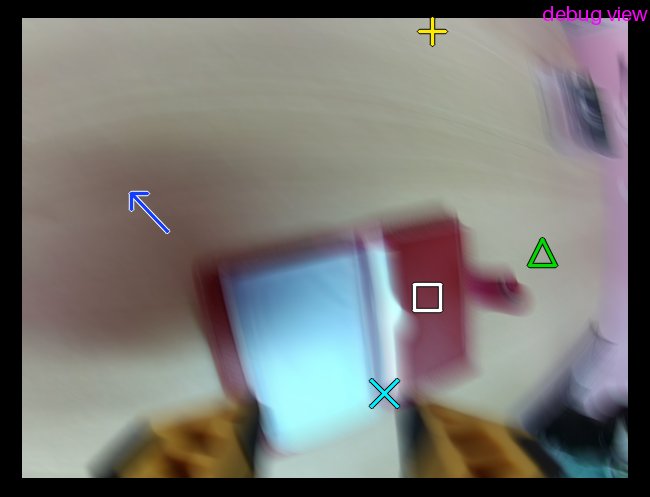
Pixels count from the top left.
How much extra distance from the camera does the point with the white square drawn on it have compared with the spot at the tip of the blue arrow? 6.0 centimetres
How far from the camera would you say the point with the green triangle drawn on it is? 26.0 centimetres
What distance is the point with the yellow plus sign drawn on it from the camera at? 18.6 centimetres
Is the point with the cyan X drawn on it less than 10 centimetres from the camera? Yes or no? no
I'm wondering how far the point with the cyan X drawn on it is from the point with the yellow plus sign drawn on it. 25.6 centimetres
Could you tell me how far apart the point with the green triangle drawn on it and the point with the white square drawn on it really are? 17.7 centimetres
